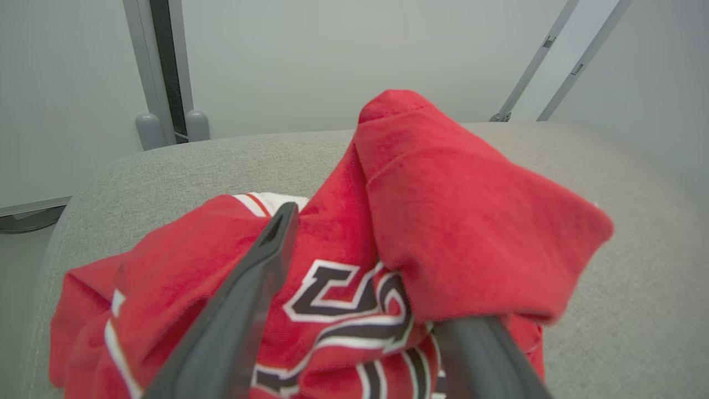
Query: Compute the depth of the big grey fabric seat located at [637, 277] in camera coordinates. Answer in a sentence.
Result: The camera is separated from the big grey fabric seat located at [637, 277] by 24.3cm.
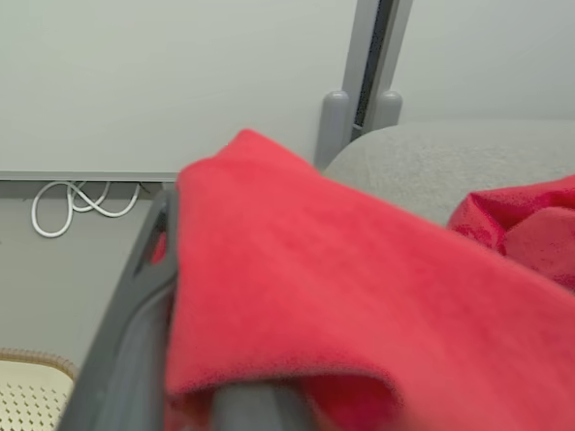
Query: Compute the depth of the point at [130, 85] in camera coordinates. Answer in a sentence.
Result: The camera is separated from the point at [130, 85] by 68.8cm.
